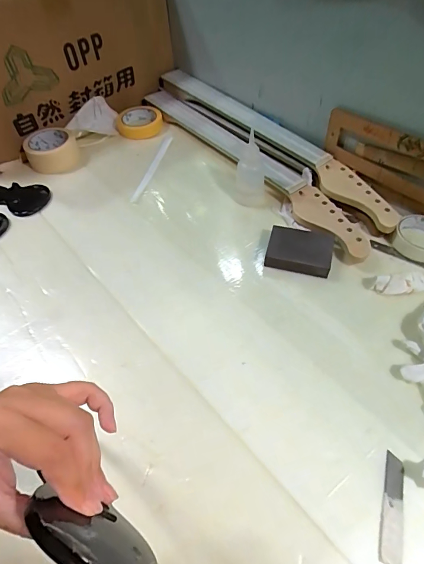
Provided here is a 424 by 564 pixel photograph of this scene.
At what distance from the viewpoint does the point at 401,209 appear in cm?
62.0

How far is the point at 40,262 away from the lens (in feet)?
2.002

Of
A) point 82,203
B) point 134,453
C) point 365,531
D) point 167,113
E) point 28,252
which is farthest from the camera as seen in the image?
point 167,113

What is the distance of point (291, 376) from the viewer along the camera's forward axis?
0.462 metres

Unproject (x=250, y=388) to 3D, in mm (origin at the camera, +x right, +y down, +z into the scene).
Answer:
(48, 133, 456)

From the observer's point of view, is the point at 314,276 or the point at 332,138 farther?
the point at 332,138

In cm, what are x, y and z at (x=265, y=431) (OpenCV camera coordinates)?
(6.2, 17.5, 42.3)

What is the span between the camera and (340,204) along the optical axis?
0.636 m

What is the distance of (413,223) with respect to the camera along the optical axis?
606 millimetres

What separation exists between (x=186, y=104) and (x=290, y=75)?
424 mm

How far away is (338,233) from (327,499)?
369 millimetres

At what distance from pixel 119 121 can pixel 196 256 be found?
43.5cm

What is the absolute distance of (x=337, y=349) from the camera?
484 mm

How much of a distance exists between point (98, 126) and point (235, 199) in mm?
378

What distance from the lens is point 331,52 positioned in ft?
3.405

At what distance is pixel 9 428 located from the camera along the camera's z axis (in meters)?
0.195

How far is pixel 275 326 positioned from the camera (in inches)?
19.99

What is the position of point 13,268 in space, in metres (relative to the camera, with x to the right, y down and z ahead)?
(-0.322, -0.022, 0.590)

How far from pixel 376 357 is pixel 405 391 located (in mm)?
51

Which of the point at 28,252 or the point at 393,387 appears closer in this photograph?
the point at 393,387

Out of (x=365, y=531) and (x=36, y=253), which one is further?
(x=36, y=253)

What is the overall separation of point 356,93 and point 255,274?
942mm

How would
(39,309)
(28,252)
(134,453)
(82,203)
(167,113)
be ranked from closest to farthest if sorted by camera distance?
(134,453), (39,309), (28,252), (82,203), (167,113)
